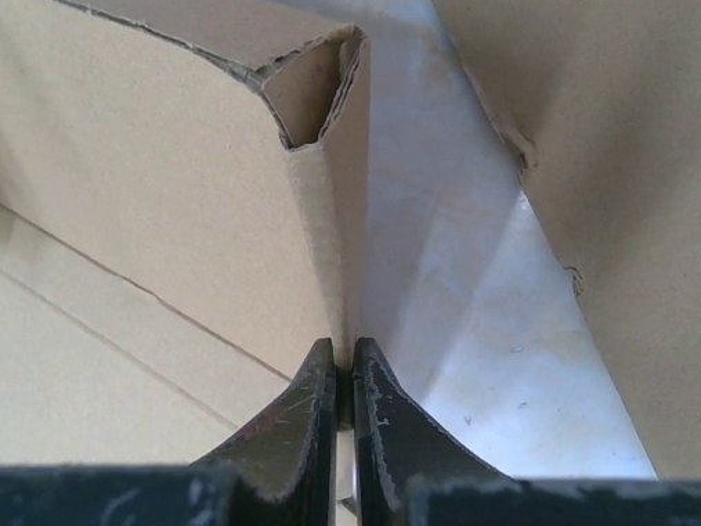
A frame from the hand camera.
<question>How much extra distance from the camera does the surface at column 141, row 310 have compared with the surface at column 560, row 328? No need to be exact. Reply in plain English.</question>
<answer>The surface at column 141, row 310 is 6 centimetres farther back.</answer>
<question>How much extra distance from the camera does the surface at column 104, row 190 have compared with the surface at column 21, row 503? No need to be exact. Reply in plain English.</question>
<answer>The surface at column 104, row 190 is 17 centimetres farther back.</answer>
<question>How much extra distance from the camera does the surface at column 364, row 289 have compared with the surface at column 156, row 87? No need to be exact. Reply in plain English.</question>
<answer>The surface at column 364, row 289 is 3 centimetres farther back.</answer>
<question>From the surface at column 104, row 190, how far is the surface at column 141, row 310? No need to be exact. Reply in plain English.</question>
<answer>About 5 centimetres, straight-line.</answer>
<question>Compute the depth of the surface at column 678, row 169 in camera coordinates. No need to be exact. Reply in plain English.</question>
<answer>14 centimetres or so.</answer>
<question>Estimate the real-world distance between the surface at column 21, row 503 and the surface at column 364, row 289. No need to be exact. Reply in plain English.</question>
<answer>Estimated: 16 centimetres.</answer>
